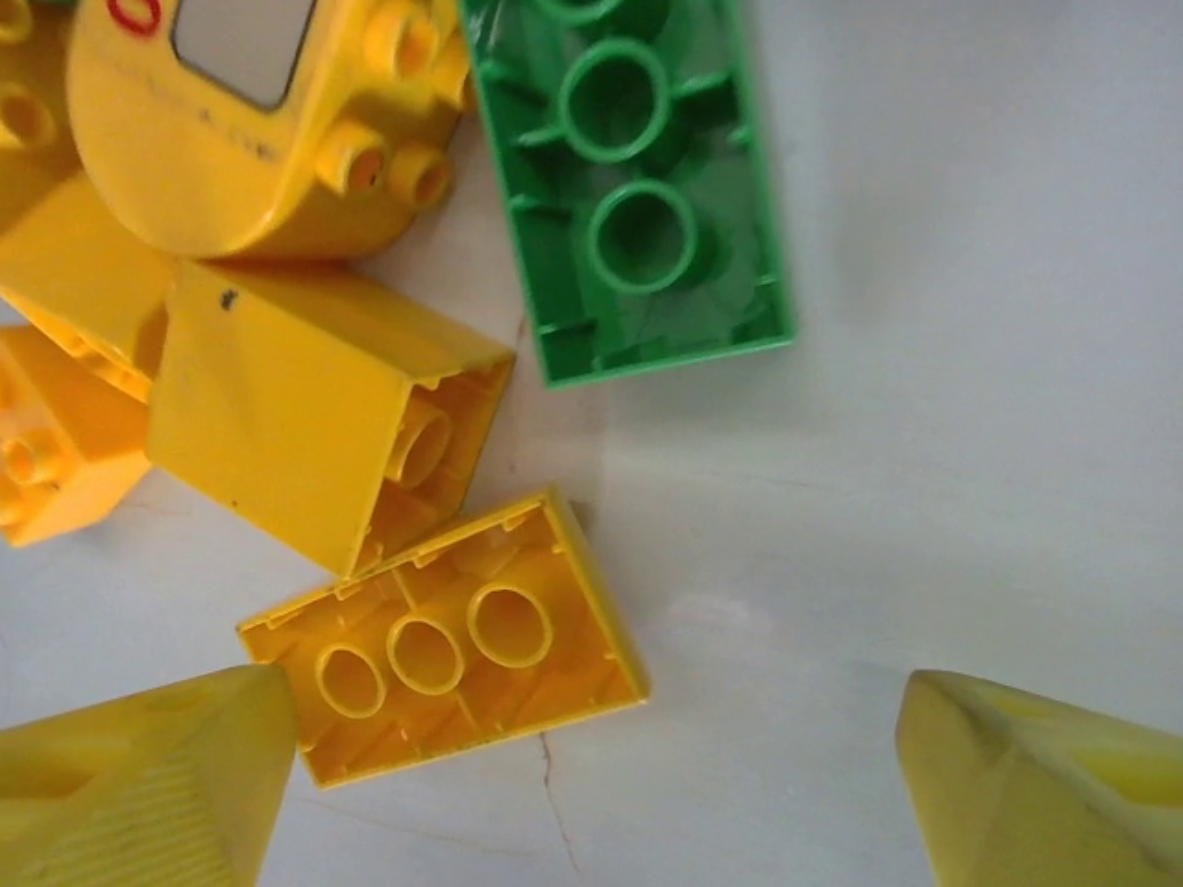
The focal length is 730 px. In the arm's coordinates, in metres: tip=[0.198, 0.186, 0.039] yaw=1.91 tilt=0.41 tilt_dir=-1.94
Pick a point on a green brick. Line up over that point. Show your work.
Green brick: at (618, 102)
Spot straight below the gripper: (611, 681)
Gap right in the image ≈ -0.001 m
Gap up in the image ≈ 0.076 m
Image right, in the arm's axes = (cos(yaw), sin(yaw)) = (cos(1.91), sin(1.91)) = (-0.333, 0.943)
Image up, in the arm's axes = (-sin(yaw), cos(yaw)) = (-0.943, -0.333)
Move = gap right × image right + gap up × image up = -0.001 × (-0.333, 0.943) + 0.076 × (-0.943, -0.333) = (-0.071, -0.026) m
Goal = tip + move = (0.198, 0.186) + (-0.071, -0.026) = (0.127, 0.160) m
Distance to move = √((-0.071)² + (-0.026)²) = 0.076 m
Lined up already (within 0.02 m)? 0.076 ≥ 0.02, so no
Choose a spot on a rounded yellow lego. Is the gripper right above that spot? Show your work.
Rounded yellow lego: at (289, 139)
Spot straight below the gripper: (611, 681)
Gap right in the image ≈ -0.038 m
Gap up in the image ≈ 0.071 m
Image right, in the arm's axes = (cos(yaw), sin(yaw)) = (cos(1.91), sin(1.91)) = (-0.333, 0.943)
Image up, in the arm's axes = (-sin(yaw), cos(yaw)) = (-0.943, -0.333)
Move = gap right × image right + gap up × image up = -0.038 × (-0.333, 0.943) + 0.071 × (-0.943, -0.333) = (-0.054, -0.059) m
Goal = tip + move = (0.198, 0.186) + (-0.054, -0.059) = (0.144, 0.127) m
Distance to move = √((-0.054)² + (-0.059)²) = 0.080 m
Lined up (within 0.02 m)? 0.080 ≥ 0.02, so no
